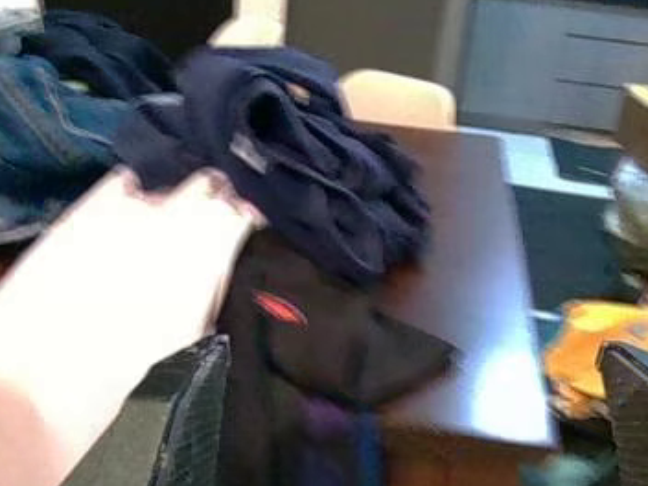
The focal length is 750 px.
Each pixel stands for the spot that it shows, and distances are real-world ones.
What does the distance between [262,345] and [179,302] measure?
0.053 metres

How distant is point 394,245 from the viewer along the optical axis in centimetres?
56.6

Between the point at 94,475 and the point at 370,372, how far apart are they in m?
0.334

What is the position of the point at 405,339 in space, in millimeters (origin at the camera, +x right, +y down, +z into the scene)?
(49, 57, 437)

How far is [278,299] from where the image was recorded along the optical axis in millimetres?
432

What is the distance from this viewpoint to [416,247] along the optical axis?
598 millimetres

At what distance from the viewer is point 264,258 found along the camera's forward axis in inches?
18.61

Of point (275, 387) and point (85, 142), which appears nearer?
point (275, 387)

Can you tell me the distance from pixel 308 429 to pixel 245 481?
45mm

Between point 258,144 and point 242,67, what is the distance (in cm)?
5.6

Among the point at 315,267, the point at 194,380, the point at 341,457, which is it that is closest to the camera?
the point at 194,380

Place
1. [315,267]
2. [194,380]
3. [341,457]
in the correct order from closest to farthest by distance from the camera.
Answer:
[194,380], [341,457], [315,267]

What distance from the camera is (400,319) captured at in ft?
1.614

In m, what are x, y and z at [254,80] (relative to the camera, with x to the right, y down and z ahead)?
(-0.044, -0.105, 0.485)

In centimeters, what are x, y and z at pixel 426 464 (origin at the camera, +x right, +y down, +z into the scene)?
(5.6, 12.1, 40.2)

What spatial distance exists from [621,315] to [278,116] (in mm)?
413

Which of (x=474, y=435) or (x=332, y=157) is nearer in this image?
(x=474, y=435)

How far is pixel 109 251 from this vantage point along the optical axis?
457 millimetres

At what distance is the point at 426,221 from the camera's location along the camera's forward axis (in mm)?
612

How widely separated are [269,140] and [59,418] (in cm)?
21.3

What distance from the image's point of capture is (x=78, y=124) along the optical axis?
0.554 m

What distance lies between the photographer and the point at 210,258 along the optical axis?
17.41 inches
